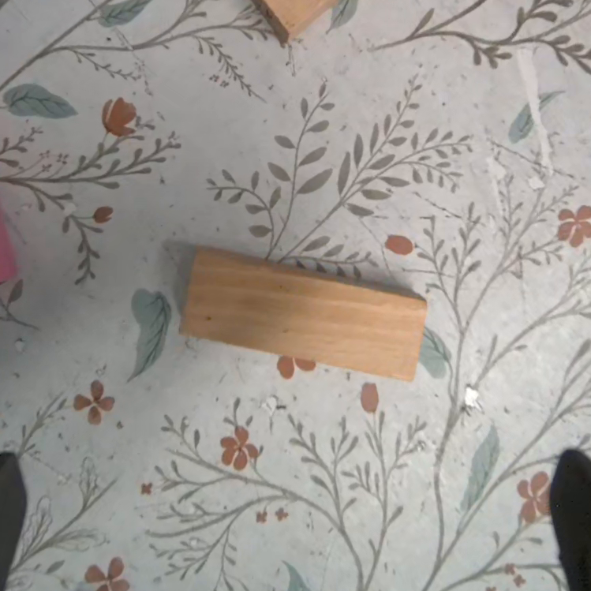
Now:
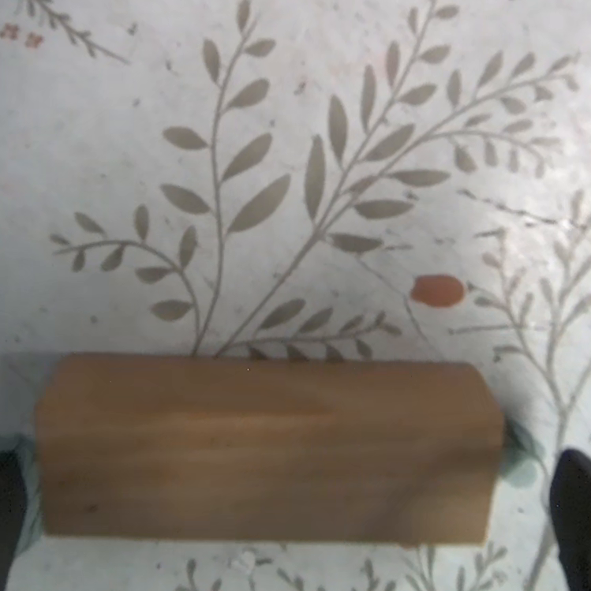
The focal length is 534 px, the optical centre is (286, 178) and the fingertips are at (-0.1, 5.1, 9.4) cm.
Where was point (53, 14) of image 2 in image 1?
[236, 74]
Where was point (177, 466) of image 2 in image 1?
[259, 299]
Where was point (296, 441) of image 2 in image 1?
[322, 295]
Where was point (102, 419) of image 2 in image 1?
[226, 265]
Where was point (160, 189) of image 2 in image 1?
[267, 164]
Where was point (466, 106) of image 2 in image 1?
[419, 150]
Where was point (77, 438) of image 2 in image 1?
[208, 273]
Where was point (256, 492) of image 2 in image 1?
[298, 324]
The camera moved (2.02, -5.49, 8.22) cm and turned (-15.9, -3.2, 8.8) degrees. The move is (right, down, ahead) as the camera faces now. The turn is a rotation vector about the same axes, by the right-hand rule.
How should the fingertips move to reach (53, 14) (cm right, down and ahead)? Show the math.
Match in image 1: (236, 74)
Lens distortion: small
Corrected for the turn = (236, 74) rotated by (15.9, 3.2, -8.8) degrees = (234, -84)
Parallax in x = 234 - 53 = 181 px
Pixels from centre = 234 - 286 = -52 px
Depth = (focal length × move right - pixels from centre × move ahead) / parallax = (534 × 2.02 - (-52) × 8.22) / 181 = (1078.68 - (-427.44)) / 181 = 1506.12 / 181 = 8.3 cm
Right of the camera ≈ -3.7 cm
Down from the camera ≈ -2.4 cm
From the fingertips = (right, down, depth) - fingertips = (-3.7, -2.4, 8.3) - (-0.1, 5.1, 9.4) = (-3.6, -7.5, -1.1) cm
Between the fingers? no
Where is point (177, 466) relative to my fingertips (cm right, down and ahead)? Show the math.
Match in image 1: (259, 299)
Lens distortion: small
Corrected for the turn = (259, 299) rotated by (15.9, 3.2, -8.8) degrees = (296, 150)
Parallax in y = 150 - 466 = -316 px
Pixels from centre = 150 - 178 = -28 px
Depth = (focal length × move down - pixels from centre × move ahead) / parallax = (534 × (-5.49) - (-28) × 8.22) / (-316) = (-2931.66 - (-230.16)) / (-316) = -2701.5 / (-316) = 8.5 cm
Right of the camera ≈ -1.8 cm
Down from the camera ≈ 4.3 cm
From the fingertips = (right, down, depth) - fingertips = (-1.8, 4.3, 8.5) - (-0.1, 5.1, 9.4) = (-1.7, -0.8, -0.9) cm
Between the fingers? maybe
